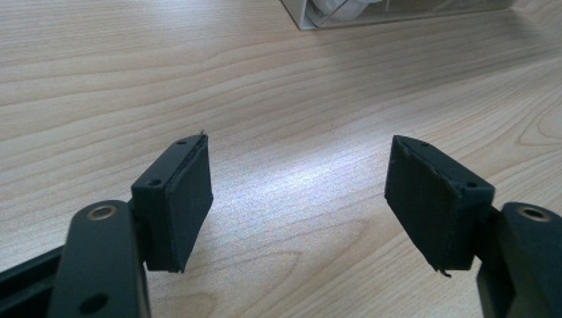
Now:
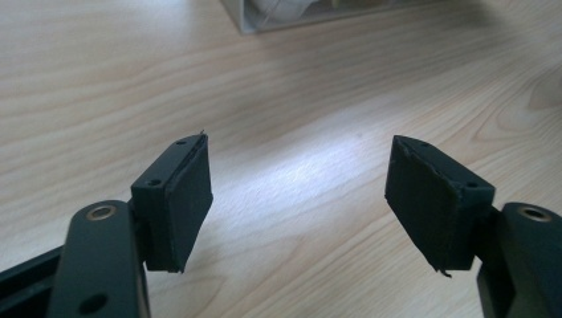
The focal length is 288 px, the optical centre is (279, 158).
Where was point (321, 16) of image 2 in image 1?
[372, 18]
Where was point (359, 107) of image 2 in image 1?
[411, 106]
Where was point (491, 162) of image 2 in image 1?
[534, 165]
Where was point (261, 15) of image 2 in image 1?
[320, 13]
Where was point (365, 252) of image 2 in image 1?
hidden
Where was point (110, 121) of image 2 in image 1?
[186, 101]
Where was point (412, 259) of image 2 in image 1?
hidden
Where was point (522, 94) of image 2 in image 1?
[561, 104]
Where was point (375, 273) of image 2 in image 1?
hidden
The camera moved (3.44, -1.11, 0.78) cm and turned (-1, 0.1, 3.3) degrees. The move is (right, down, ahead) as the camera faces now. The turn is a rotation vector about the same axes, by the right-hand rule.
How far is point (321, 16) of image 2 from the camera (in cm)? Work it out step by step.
Same point in image 1: (372, 18)
Lens distortion: small
Without the rotation = (372, 18) rotated by (1, -0.1, -3.3) degrees = (364, 7)
Disparity in x = 364 - 321 = 43 px
Pixels from centre = 364 - 279 = 85 px
Depth = (focal length · move right - pixels from centre · move ahead) / disparity = (288 · 3.44 - 85 · 0.78) / 43 = (990.72 - 66.3) / 43 = 924.42 / 43 = 21.5 cm
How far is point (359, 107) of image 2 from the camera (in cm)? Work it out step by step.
Same point in image 1: (411, 106)
Lens distortion: small
Without the rotation = (411, 106) rotated by (1, -0.1, -3.3) degrees = (407, 93)
Disparity in x = 407 - 359 = 48 px
Pixels from centre = 407 - 279 = 128 px
Depth = (focal length · move right - pixels from centre · move ahead) / disparity = (288 · 3.44 - 128 · 0.78) / 48 = (990.72 - 99.84) / 48 = 890.88 / 48 = 18.6 cm
